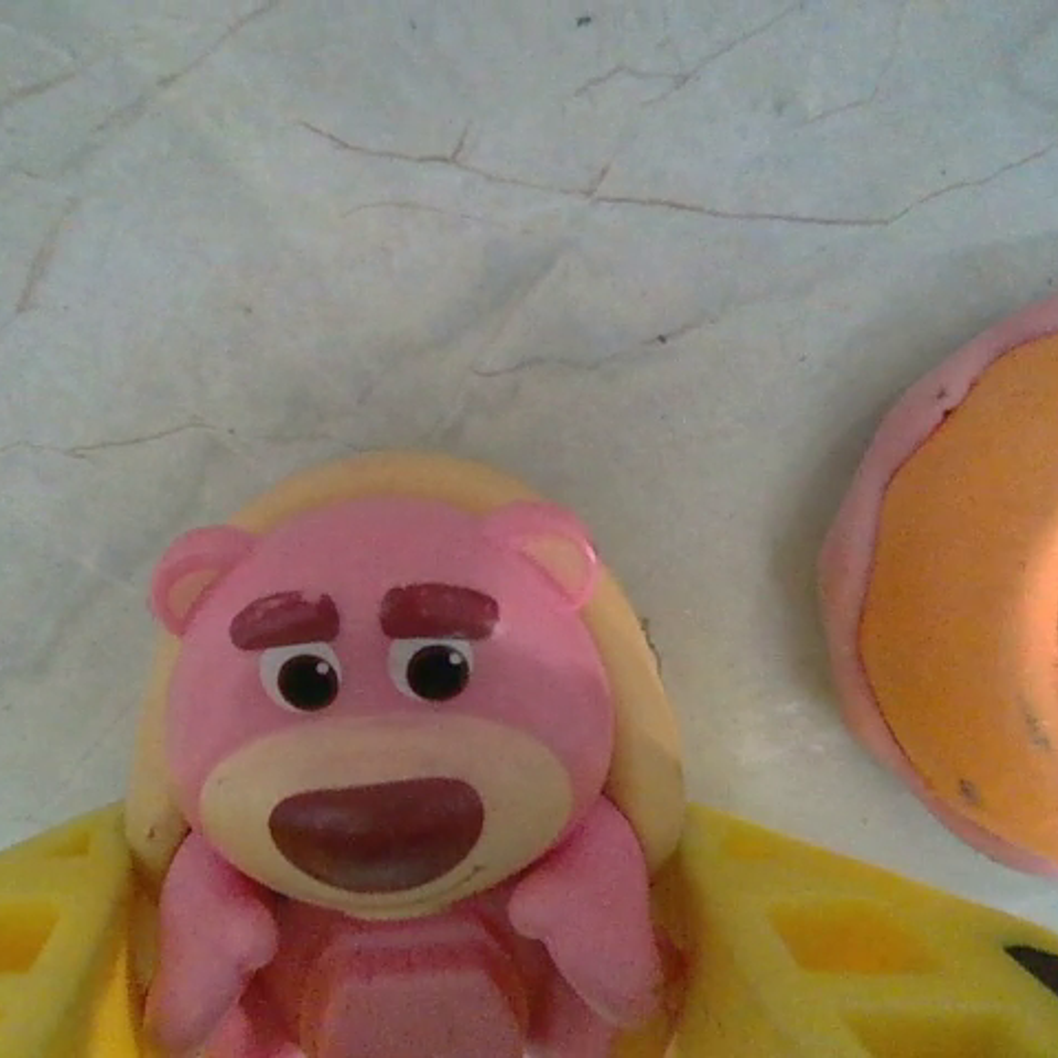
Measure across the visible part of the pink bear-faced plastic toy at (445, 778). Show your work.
Real size ≈ 3.4 cm
Endpoints: (173, 778), (605, 778)
Size in pixels = 605 - 173 = 432 px
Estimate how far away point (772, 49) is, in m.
0.086
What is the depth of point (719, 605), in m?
0.095
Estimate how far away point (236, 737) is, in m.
0.064
